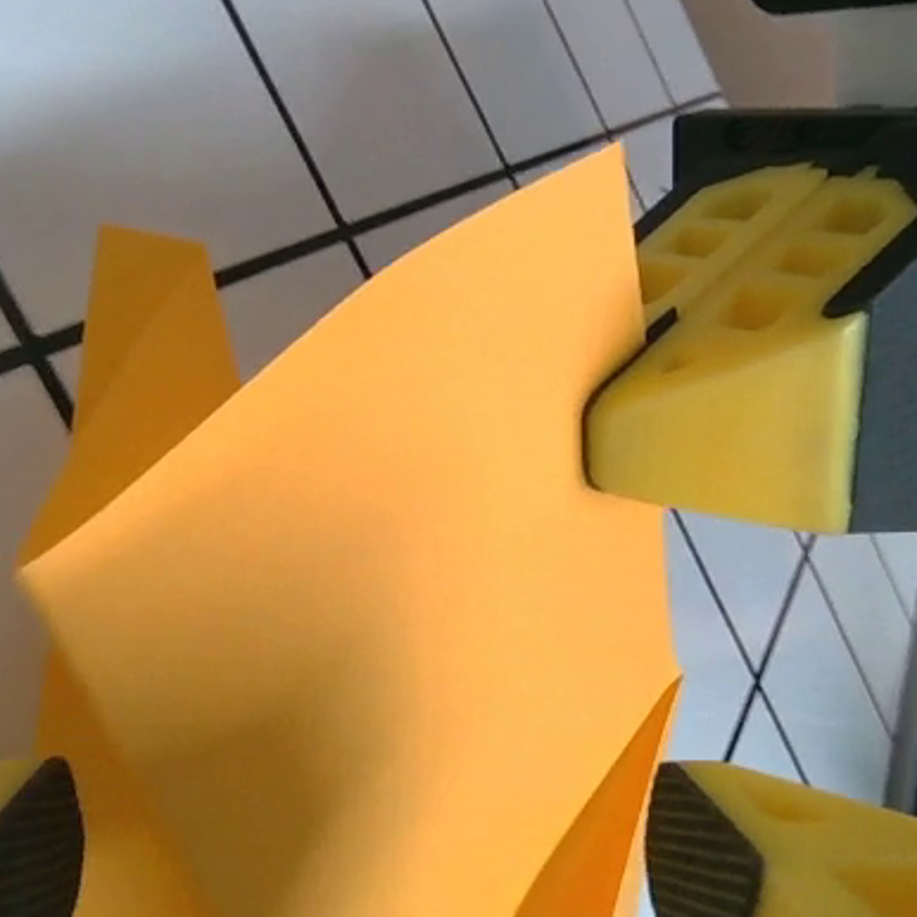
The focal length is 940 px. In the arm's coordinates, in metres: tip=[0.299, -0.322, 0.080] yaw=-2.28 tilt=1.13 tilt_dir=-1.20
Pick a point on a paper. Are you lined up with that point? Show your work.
Paper: at (362, 633)
Going straight down, the gripper lands at: (270, 814)
Gap right in the picture ≈ 0.006 m
Gap up in the picture ≈ 0.020 m
Picture right, in the arm's axes = (cos(yaw), sin(yaw)) = (cos(-2.28), sin(-2.28)) = (-0.651, -0.759)
Picture up, in the arm's axes = (-sin(yaw), cos(yaw)) = (0.759, -0.651)
Move = gap right × picture right + gap up × picture up = 0.006 × (-0.651, -0.759) + 0.020 × (0.759, -0.651) = (0.011, -0.018) m
Target = tip + move = (0.299, -0.322) + (0.011, -0.018) = (0.310, -0.340) m
Length of the move = √(0.011² + (-0.018)²) = 0.021 m
Lined up (within 0.02 m)? 0.021 ≥ 0.02, so no
